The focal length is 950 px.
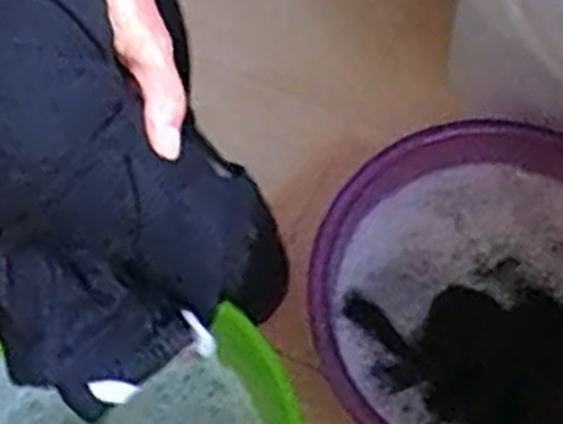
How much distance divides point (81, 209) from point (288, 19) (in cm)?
78.7

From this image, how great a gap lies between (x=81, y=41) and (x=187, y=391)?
0.537 m

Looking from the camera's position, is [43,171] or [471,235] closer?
[43,171]

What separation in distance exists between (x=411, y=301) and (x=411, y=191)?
0.391ft

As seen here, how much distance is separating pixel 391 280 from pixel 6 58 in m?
0.574

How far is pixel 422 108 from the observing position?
1.116 m

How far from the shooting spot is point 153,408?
93.3 cm

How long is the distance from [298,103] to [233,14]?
153 millimetres

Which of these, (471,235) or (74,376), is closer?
(74,376)

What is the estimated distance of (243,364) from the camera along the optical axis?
89.6 cm

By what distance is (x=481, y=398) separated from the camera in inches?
36.06

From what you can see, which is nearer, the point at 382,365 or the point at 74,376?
the point at 74,376

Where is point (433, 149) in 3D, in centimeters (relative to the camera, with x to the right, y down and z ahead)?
(15.1, -6.2, 93.9)

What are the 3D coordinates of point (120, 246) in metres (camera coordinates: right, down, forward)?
(-0.081, 0.017, 0.496)

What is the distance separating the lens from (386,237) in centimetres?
97.8

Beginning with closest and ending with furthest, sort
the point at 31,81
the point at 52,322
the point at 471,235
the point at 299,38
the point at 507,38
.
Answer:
1. the point at 31,81
2. the point at 52,322
3. the point at 507,38
4. the point at 471,235
5. the point at 299,38

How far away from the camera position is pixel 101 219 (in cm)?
48.6

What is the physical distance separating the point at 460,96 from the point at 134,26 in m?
0.657

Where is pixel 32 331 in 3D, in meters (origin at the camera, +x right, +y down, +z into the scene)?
(-0.130, 0.062, 0.520)

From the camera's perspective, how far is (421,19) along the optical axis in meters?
1.145

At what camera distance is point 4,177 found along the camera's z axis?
48.0 cm

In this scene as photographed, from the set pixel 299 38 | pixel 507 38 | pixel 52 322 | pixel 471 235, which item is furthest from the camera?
pixel 299 38

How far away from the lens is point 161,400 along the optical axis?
93.5 cm
